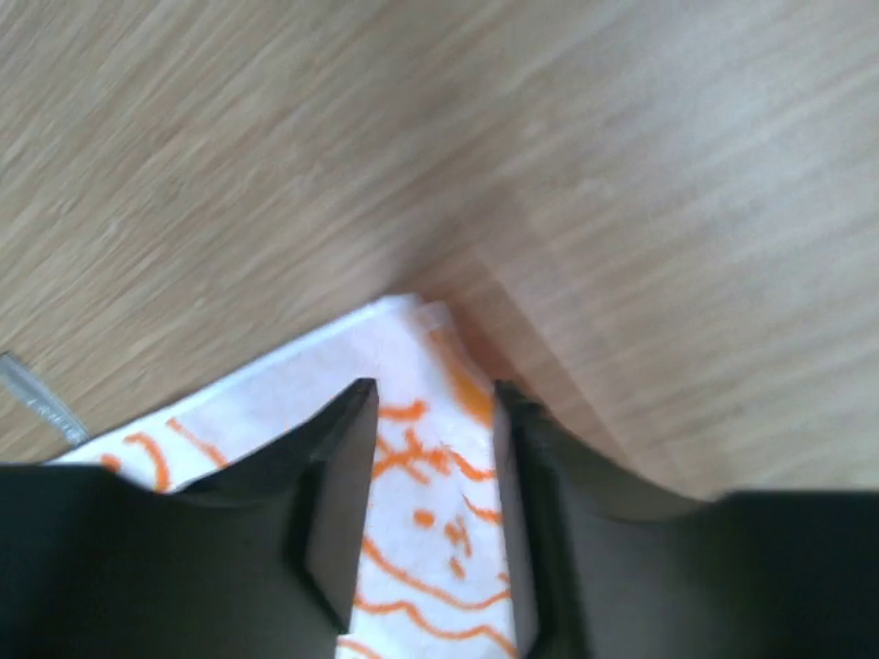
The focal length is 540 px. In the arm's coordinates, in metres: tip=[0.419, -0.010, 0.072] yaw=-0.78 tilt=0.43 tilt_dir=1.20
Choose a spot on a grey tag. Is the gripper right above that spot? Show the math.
Grey tag: pixel (22, 383)
Where the gripper would land: (460, 310)
Gap right in the picture ≈ -0.209 m
Gap up in the picture ≈ -0.056 m
Picture right, in the arm's axes = (cos(yaw), sin(yaw)) = (cos(-0.78), sin(-0.78)) = (0.711, -0.703)
Picture up, in the arm's axes = (-sin(yaw), cos(yaw)) = (0.703, 0.711)
Move = gap right · picture right + gap up · picture up = -0.209 · (0.711, -0.703) + (-0.056) · (0.703, 0.711) = (-0.188, 0.107) m
Target = tip + move = (0.419, -0.010) + (-0.188, 0.107) = (0.231, 0.097) m
Distance to move = √((-0.188)² + 0.107²) = 0.216 m
Lined up (within 0.02 m)? 0.216 ≥ 0.02, so no
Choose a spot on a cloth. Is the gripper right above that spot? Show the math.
Cloth: pixel (431, 597)
Where the gripper would land: (460, 310)
Gap right in the picture ≈ -0.013 m
Gap up in the picture ≈ -0.175 m
Picture right, in the arm's axes = (cos(yaw), sin(yaw)) = (cos(-0.78), sin(-0.78)) = (0.711, -0.703)
Picture up, in the arm's axes = (-sin(yaw), cos(yaw)) = (0.703, 0.711)
Move = gap right · picture right + gap up · picture up = -0.013 · (0.711, -0.703) + (-0.175) · (0.703, 0.711) = (-0.132, -0.115) m
Target = tip + move = (0.419, -0.010) + (-0.132, -0.115) = (0.287, -0.125) m
Distance to move = √((-0.132)² + (-0.115)²) = 0.175 m
Lined up (within 0.02 m)? 0.175 ≥ 0.02, so no
